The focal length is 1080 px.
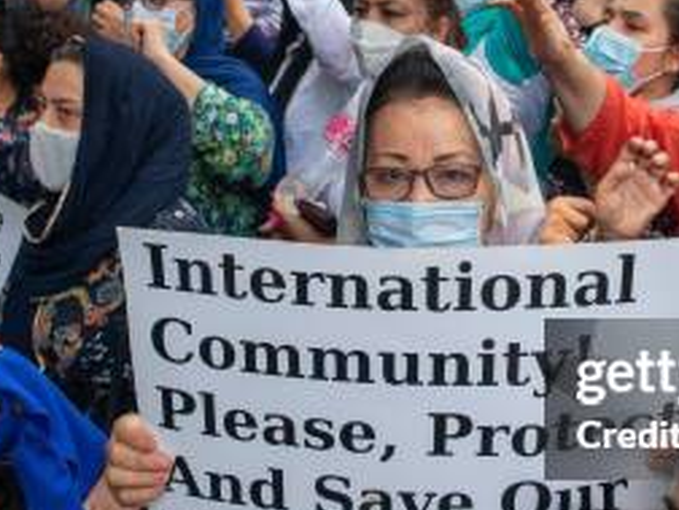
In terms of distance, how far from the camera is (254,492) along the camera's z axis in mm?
1649

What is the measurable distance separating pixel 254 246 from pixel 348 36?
1.89m

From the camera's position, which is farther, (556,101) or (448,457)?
(556,101)

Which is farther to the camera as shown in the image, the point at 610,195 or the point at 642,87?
the point at 642,87

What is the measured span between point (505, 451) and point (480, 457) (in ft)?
0.12

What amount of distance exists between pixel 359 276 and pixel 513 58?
1.60 meters

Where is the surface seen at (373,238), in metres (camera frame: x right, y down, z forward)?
(0.06, -0.03, 1.90)

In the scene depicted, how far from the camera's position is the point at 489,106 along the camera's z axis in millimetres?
1924

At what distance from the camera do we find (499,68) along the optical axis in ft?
9.69

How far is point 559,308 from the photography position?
148 cm

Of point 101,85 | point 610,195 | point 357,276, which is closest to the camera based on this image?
point 357,276

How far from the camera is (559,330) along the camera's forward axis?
1490 mm

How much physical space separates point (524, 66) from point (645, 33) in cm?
33

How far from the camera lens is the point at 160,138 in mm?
2433

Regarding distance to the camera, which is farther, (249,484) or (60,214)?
(60,214)

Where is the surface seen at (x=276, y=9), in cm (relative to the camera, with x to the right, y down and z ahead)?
(-26, -103, 455)

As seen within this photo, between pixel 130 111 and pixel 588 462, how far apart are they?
131cm

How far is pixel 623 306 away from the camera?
148 centimetres

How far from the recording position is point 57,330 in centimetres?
245

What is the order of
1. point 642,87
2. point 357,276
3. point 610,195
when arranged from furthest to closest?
point 642,87 > point 610,195 > point 357,276

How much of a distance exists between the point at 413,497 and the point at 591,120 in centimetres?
124

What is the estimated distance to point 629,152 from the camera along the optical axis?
1.81 metres

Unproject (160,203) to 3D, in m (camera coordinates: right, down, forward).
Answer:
(-0.40, -0.12, 2.43)
